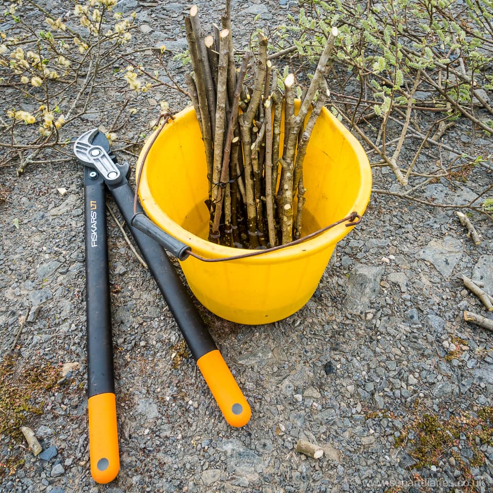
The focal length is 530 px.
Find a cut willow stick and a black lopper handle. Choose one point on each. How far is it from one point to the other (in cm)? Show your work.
Cut willow stick: pixel (248, 140), depth ≈ 74.2 cm
Black lopper handle: pixel (99, 337), depth ≈ 76.5 cm
Gap in the image plane ≈ 34.9 cm
Depth gap = 76.5 - 74.2 = 2.3 cm
Distance = √(gap in the image plane² + depth gap²) = √(34.9² + 2.3²) = 35.0 cm
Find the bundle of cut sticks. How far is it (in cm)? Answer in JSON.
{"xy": [250, 135], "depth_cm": 75.7}
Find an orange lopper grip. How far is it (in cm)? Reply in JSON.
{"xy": [103, 437], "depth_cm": 68.2}
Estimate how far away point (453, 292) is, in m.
0.86
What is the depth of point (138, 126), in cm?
112.3
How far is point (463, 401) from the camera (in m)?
0.75
